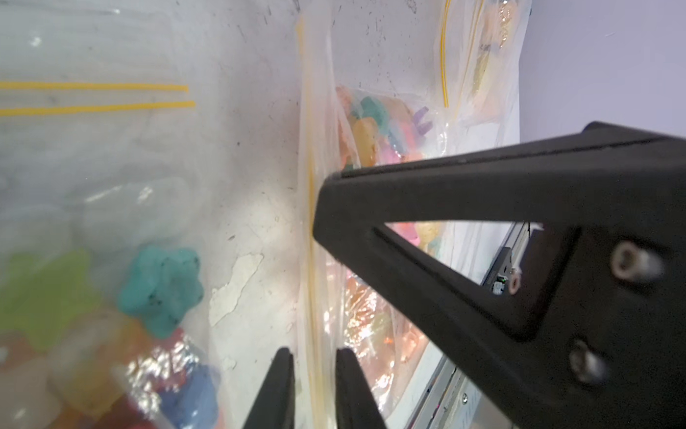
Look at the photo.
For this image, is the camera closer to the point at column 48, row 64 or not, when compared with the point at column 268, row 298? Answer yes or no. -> Yes.
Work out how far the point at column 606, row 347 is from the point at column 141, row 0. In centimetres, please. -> Approx. 13.7 cm.
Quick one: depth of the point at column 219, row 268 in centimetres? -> Approx. 11.7 cm.
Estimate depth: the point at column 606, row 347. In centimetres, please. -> Approx. 7.0 cm.
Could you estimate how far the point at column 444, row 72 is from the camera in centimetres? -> Approx. 28.0 cm.
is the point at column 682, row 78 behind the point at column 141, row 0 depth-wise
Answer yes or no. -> Yes.
